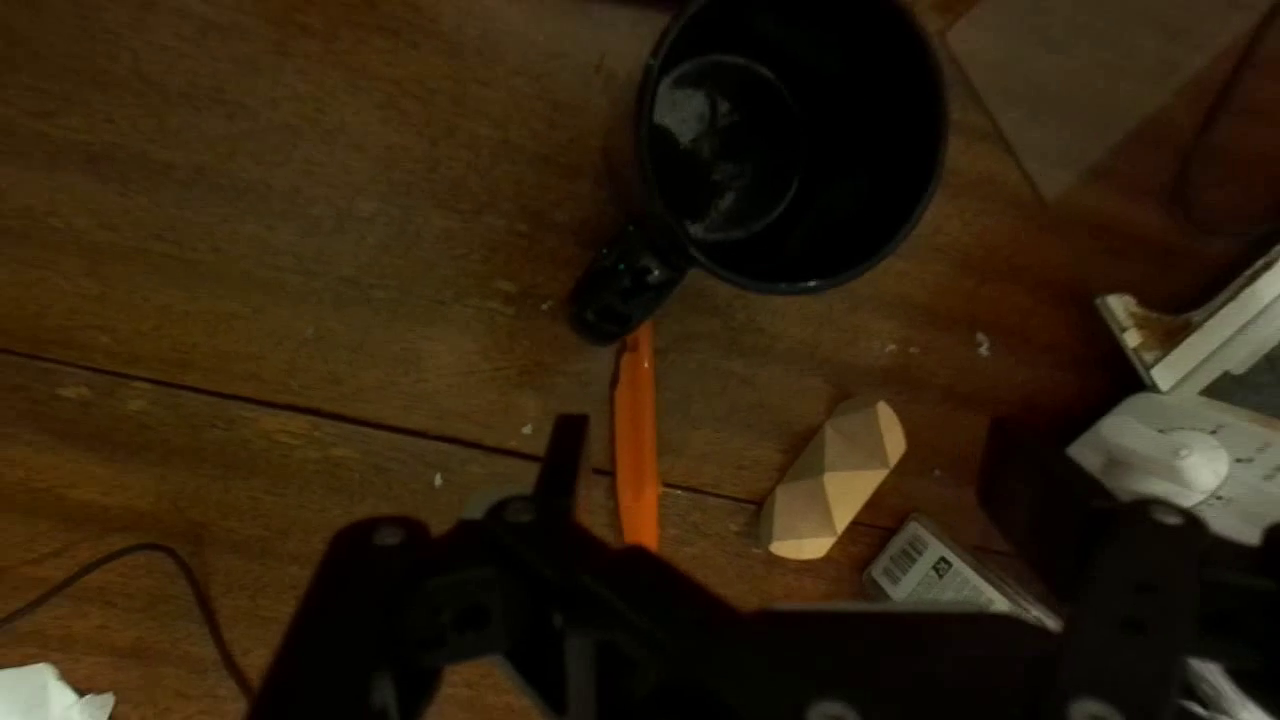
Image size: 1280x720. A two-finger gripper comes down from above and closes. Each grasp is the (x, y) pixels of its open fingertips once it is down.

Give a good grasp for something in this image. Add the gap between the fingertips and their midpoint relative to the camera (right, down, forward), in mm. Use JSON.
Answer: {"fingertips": [[772, 557], [885, 380]], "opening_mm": 88, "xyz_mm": [76, 45, 306]}

